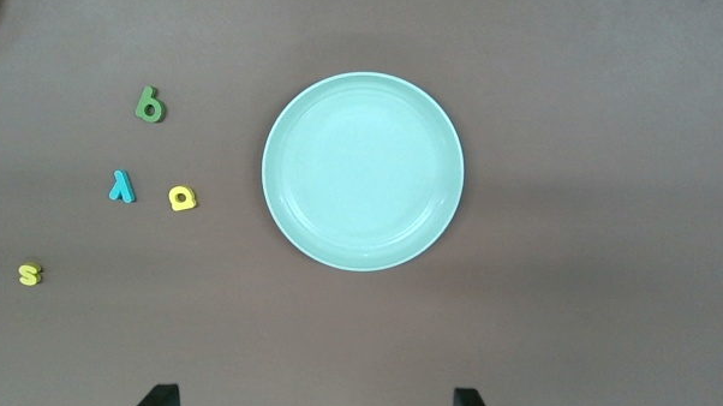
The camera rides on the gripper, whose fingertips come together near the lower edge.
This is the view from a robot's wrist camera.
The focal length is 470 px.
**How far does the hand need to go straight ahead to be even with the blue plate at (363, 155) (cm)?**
32.3 centimetres from the fingertips.

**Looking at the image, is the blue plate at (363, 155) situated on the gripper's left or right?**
Confirmed: right.

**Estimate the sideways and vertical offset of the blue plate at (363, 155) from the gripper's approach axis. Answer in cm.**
It's 2.6 centimetres right and 9.8 centimetres up in the gripper's frame.

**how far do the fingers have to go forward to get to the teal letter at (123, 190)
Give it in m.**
Around 0.333 metres forward.

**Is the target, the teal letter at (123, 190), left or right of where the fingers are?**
Left for the teal letter at (123, 190).

